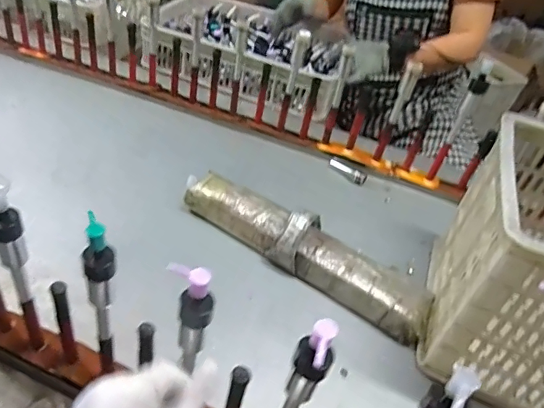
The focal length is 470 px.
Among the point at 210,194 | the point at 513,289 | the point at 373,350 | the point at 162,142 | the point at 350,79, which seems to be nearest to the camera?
the point at 513,289

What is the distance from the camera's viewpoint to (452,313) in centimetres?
61.5

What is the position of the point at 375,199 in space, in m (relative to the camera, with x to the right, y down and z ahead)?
(0.198, -0.010, 0.943)

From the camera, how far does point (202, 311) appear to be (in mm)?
390

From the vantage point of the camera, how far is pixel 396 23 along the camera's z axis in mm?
1171

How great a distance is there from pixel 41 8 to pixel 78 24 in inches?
4.10

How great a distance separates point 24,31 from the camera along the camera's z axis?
103.8 centimetres

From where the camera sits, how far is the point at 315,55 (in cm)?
129.4

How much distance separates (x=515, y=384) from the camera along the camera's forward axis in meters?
0.64

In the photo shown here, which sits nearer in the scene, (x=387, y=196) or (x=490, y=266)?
(x=490, y=266)

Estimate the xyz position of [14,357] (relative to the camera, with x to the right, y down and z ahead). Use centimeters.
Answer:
(-31.5, 18.9, 54.8)

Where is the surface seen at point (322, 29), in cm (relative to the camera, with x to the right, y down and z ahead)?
(13.8, -49.1, 134.0)

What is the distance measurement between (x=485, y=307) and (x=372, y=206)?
0.38 metres

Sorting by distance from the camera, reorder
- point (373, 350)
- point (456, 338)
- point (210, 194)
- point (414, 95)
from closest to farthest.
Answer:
point (456, 338) → point (373, 350) → point (210, 194) → point (414, 95)

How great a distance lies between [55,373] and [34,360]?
4.1 centimetres

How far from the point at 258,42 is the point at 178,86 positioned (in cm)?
36.2

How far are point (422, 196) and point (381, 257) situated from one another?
17.9 centimetres

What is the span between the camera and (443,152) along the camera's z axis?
0.94 m

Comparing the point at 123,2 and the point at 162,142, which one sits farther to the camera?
the point at 123,2

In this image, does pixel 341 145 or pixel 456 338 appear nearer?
pixel 456 338

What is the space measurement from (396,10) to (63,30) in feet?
2.58

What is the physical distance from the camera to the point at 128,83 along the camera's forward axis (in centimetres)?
103.2

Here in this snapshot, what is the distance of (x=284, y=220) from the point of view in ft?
2.48
